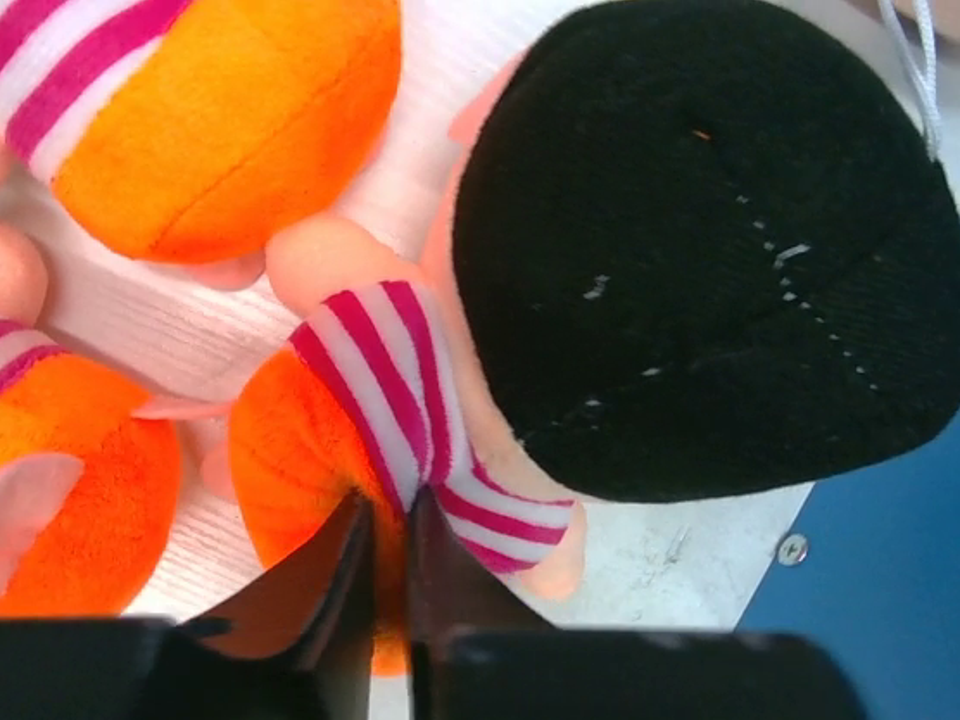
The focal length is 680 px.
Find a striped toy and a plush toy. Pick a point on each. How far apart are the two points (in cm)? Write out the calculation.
Striped toy: pixel (7, 468), depth ≈ 10.3 cm
Plush toy: pixel (691, 284), depth ≈ 12.1 cm
Offset across the image ≈ 11.6 cm
Depth offset = 12.1 - 10.3 = 1.8 cm
Straight-line distance = sqrt(offset across the image^2 + depth offset^2) = sqrt(11.6^2 + 1.8^2) = 11.7 cm
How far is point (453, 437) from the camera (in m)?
0.141
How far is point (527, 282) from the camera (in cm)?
13.2
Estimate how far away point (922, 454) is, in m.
0.190
